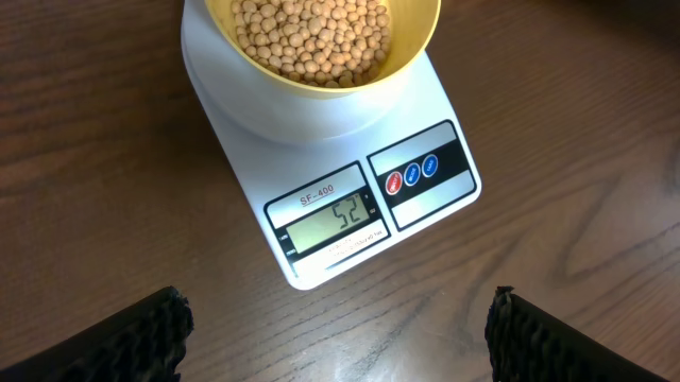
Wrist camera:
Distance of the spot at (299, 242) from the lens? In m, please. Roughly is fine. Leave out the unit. 0.22
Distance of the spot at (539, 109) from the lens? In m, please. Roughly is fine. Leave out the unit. 0.28
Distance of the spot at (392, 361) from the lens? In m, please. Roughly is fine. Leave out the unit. 0.24
